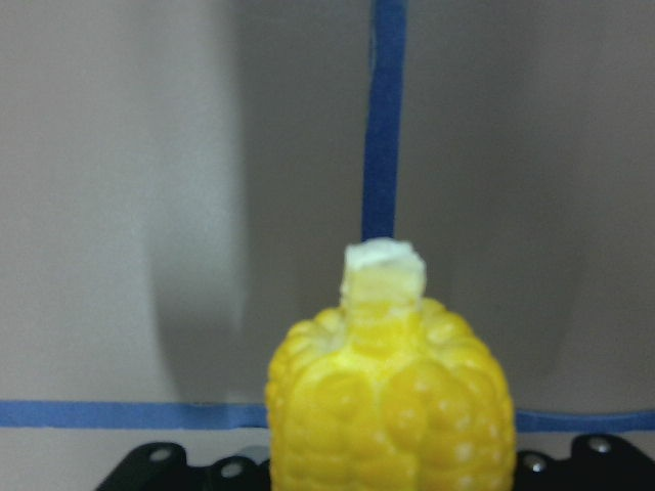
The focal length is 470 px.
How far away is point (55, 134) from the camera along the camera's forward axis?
5.41 inches

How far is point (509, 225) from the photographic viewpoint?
0.148m

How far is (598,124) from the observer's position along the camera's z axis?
0.466ft

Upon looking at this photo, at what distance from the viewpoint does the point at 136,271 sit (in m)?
0.147

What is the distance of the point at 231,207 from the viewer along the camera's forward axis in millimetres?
144

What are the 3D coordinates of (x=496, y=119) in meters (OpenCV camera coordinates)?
(0.049, -0.038, 0.141)

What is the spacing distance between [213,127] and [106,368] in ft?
0.280

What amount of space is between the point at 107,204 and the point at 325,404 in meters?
0.091

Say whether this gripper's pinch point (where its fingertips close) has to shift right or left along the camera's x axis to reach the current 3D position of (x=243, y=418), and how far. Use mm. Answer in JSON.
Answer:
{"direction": "left", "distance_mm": 42}

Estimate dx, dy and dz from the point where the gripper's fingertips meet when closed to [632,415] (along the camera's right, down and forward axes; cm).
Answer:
(9.3, 0.1, 0.4)

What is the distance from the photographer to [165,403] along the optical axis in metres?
0.158

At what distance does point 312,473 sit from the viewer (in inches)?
3.90

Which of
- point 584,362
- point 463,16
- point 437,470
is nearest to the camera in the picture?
point 437,470

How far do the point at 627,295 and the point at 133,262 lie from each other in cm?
15.8

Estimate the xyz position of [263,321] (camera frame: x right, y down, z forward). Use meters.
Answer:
(-0.021, 0.024, 0.152)

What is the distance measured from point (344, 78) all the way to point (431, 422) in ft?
0.311

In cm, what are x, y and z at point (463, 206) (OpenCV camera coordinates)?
(4.1, -1.3, 14.6)

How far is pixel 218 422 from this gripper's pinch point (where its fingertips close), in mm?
50

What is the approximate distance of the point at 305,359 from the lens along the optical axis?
111mm

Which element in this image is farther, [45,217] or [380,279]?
[45,217]

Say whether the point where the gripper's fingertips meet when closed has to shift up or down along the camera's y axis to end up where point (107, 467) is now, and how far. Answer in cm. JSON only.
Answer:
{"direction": "down", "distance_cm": 1.9}

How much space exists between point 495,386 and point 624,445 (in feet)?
0.112

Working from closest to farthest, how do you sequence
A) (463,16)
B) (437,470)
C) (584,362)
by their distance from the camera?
(437,470) → (463,16) → (584,362)

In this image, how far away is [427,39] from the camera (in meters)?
0.135

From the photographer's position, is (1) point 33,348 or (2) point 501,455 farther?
(1) point 33,348

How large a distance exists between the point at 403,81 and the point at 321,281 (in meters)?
0.065
